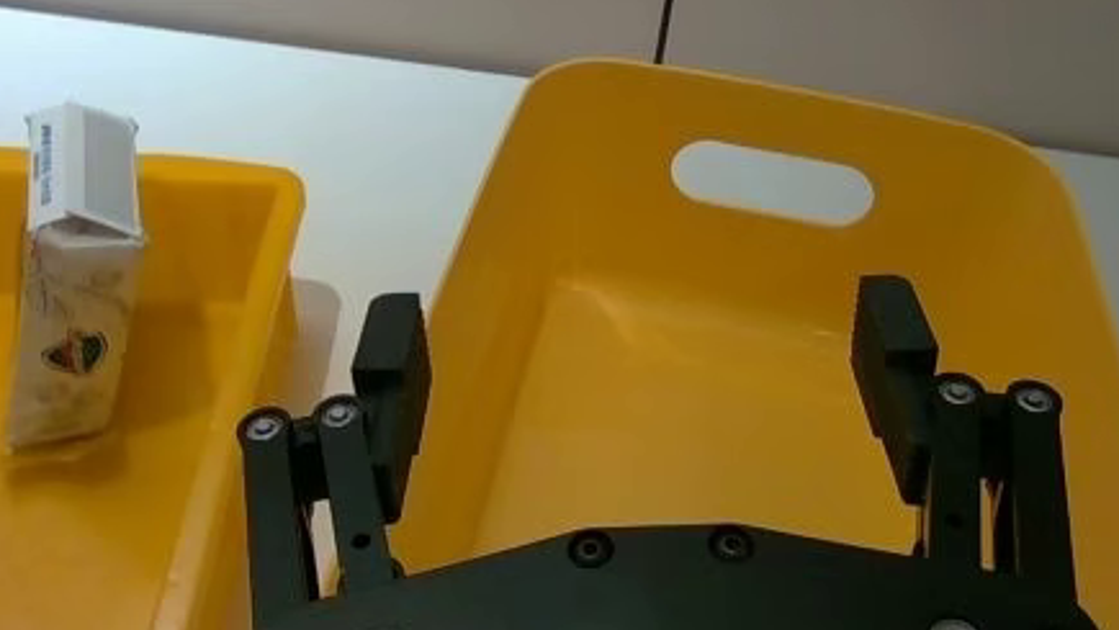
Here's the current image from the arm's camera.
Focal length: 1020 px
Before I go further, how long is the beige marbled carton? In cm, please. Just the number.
12.2
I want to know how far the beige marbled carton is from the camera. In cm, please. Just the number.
31.8
